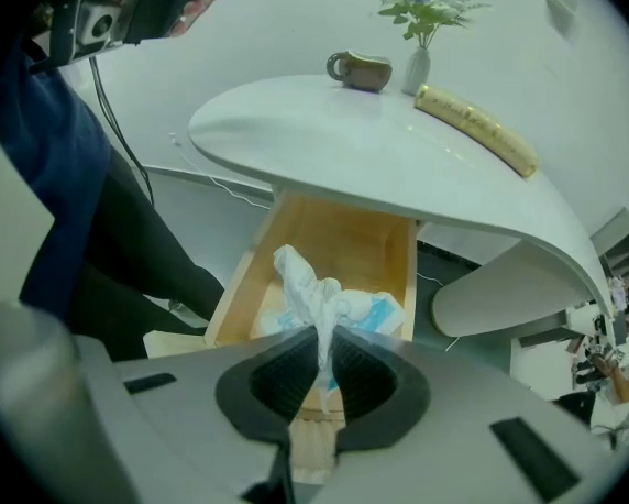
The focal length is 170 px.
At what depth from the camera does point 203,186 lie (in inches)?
45.79

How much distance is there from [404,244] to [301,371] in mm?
226

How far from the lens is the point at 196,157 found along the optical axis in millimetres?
988

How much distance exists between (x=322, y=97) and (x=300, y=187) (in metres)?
0.203

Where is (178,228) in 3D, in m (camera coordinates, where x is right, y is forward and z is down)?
(-0.958, 0.992, -0.158)

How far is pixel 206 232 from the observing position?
97.5 cm

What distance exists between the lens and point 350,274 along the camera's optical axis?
0.298 metres

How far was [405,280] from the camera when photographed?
0.201 m

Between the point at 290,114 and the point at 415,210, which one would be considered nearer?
the point at 415,210

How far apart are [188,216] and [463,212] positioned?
4.611ft

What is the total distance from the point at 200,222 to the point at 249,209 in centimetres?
35.6

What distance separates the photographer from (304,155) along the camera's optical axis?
0.098 m

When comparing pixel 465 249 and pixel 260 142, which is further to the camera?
pixel 465 249

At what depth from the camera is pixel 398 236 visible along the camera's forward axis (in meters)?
0.270

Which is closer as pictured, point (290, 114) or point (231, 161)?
point (231, 161)

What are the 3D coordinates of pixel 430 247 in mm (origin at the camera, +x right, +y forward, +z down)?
(717, 892, -27)

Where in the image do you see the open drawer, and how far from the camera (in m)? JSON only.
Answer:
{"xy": [405, 256], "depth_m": 0.222}

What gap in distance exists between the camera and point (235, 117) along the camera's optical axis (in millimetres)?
138
